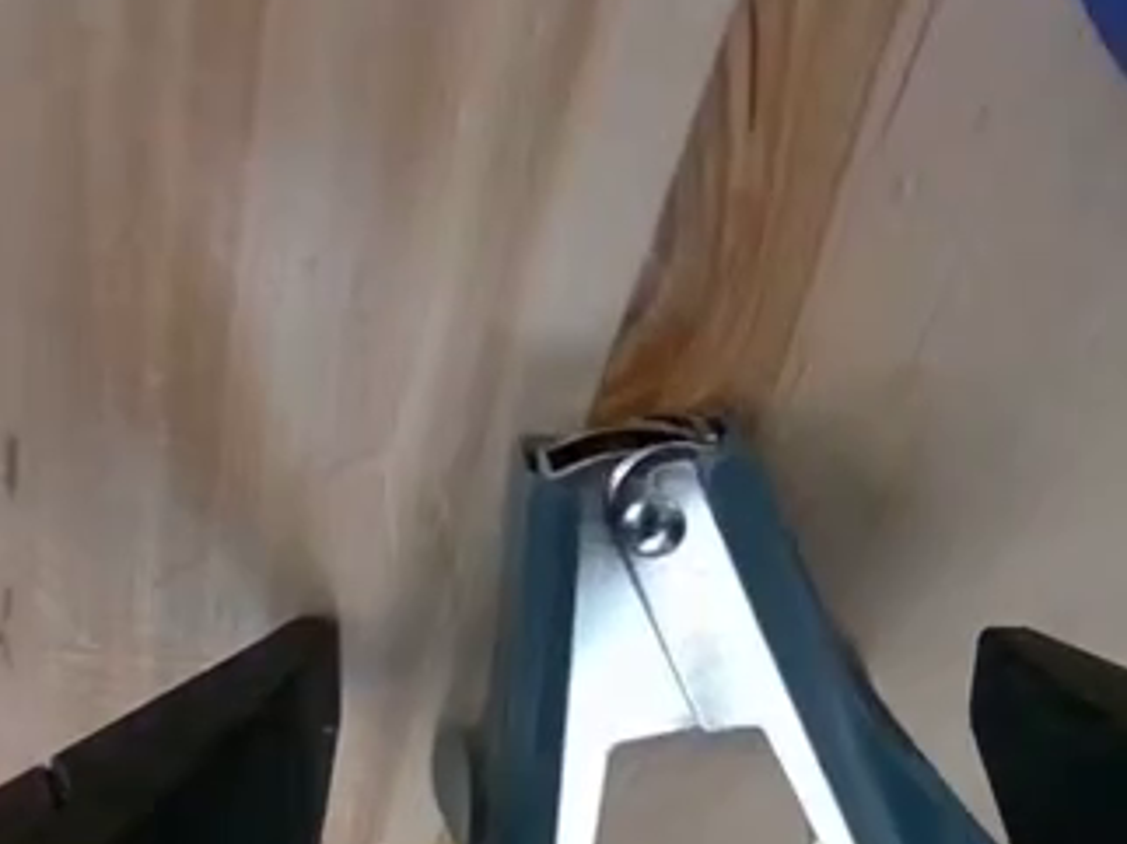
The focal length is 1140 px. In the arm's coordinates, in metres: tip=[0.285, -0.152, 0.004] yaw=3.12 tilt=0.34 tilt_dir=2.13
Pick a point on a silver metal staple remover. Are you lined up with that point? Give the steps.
Silver metal staple remover: at (666, 628)
Spot straight below the gripper: (640, 649)
Gap right in the picture ≈ -0.003 m
Gap up in the picture ≈ 0.019 m
Picture right, in the arm's axes = (cos(yaw), sin(yaw)) = (cos(3.12), sin(3.12)) = (-1.000, 0.022)
Picture up, in the arm's axes = (-sin(yaw), cos(yaw)) = (-0.022, -1.000)
Move = gap right * picture right + gap up * picture up = -0.003 * (-1.000, 0.022) + 0.019 * (-0.022, -1.000) = (0.003, -0.019) m
Goal = tip + move = (0.285, -0.152) + (0.003, -0.019) = (0.288, -0.171) m
Length of the move = sqrt(0.003^2 + (-0.019)^2) = 0.019 m
Lined up (within 0.02 m)? 0.019 < 0.02, so yes
